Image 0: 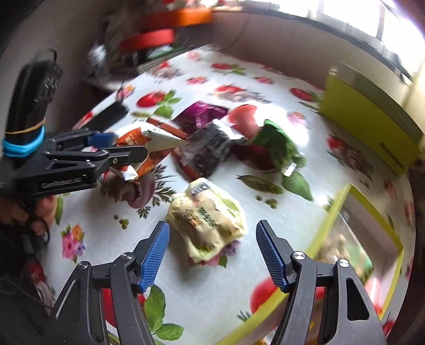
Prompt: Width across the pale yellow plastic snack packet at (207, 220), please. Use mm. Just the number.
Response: 63

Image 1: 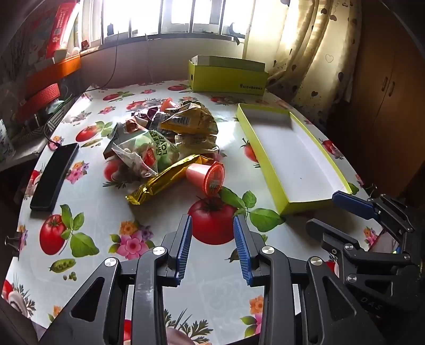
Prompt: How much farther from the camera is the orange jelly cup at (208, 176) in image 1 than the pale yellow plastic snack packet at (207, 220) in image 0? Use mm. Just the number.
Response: 55

